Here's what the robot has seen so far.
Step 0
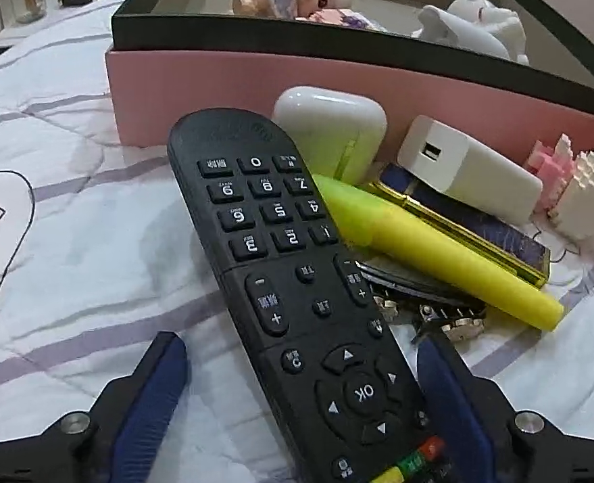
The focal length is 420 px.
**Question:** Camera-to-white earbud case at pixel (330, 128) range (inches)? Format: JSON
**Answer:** {"estimate_in": 5.6}

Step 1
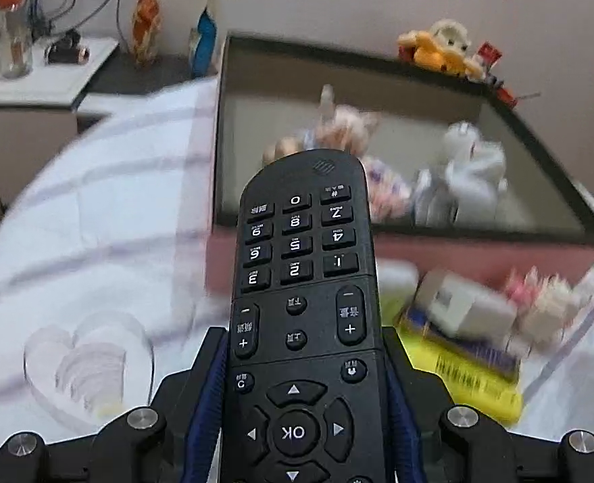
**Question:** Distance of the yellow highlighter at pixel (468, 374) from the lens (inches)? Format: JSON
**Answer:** {"estimate_in": 7.9}

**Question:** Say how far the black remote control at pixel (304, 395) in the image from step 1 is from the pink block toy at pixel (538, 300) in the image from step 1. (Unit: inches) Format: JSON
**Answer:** {"estimate_in": 7.8}

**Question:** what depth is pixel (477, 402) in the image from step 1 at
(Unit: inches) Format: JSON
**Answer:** {"estimate_in": 7.5}

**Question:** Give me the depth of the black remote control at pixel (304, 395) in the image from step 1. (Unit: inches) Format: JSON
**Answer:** {"estimate_in": 3.7}

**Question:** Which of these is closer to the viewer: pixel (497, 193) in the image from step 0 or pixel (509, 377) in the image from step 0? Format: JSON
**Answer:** {"estimate": "pixel (509, 377) in the image from step 0"}

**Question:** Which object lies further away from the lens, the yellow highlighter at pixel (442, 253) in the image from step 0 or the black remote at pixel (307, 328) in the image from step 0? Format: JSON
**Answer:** {"estimate": "yellow highlighter"}

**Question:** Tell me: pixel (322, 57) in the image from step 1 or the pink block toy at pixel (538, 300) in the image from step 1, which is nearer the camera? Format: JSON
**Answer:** {"estimate": "pink block toy at pixel (538, 300) in the image from step 1"}

